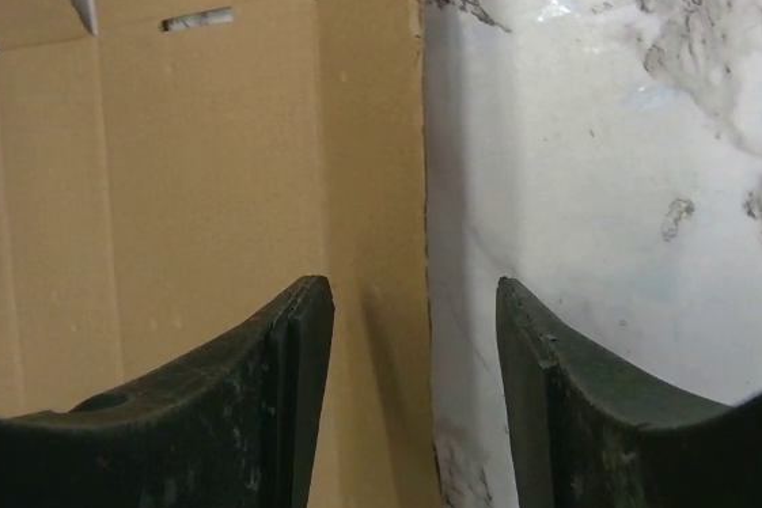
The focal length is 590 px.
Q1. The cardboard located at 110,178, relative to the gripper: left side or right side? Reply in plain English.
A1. The lateral correction needed for the cardboard located at 110,178 is to the left.

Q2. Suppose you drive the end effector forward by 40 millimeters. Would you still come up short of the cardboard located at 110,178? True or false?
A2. true

